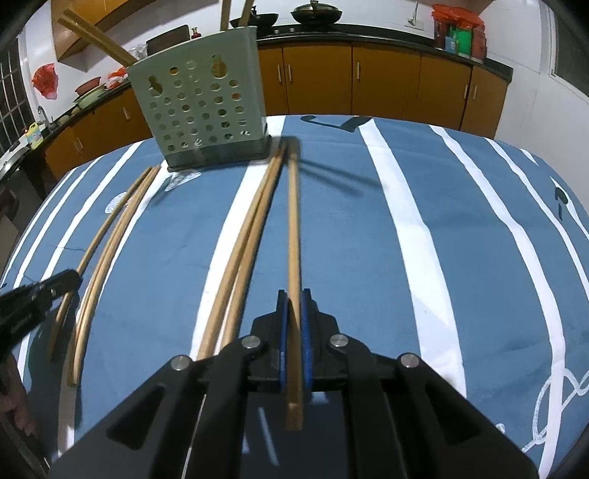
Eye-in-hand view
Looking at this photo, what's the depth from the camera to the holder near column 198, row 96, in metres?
I'd estimate 0.175 metres.
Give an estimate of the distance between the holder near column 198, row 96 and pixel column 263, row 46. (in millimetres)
It comes to 1164 millimetres.
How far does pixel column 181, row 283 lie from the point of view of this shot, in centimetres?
The camera is 14.4 centimetres from pixel column 181, row 283.
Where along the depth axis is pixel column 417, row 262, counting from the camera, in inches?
I'd estimate 5.6 inches.
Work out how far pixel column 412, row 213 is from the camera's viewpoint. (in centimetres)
About 17.2 centimetres from the camera.
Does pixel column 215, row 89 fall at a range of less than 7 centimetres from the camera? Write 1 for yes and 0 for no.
0
